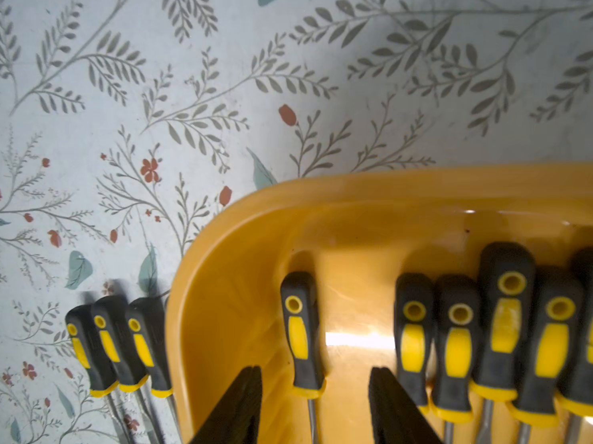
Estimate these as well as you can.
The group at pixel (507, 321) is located 73 mm from the end effector's fingertips.
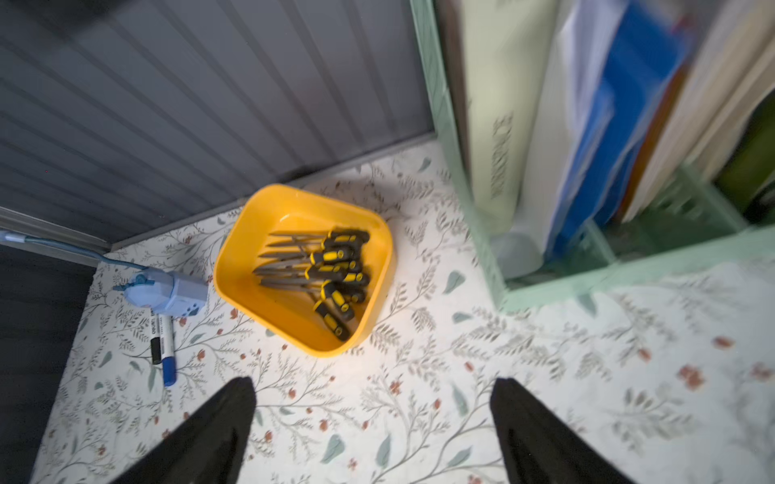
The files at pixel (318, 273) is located 280 mm from the end effector's fingertips.
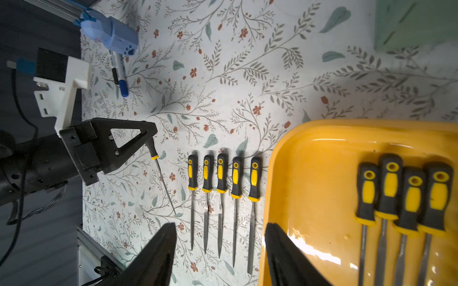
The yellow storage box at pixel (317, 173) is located 161 mm from the end effector's fingertips.
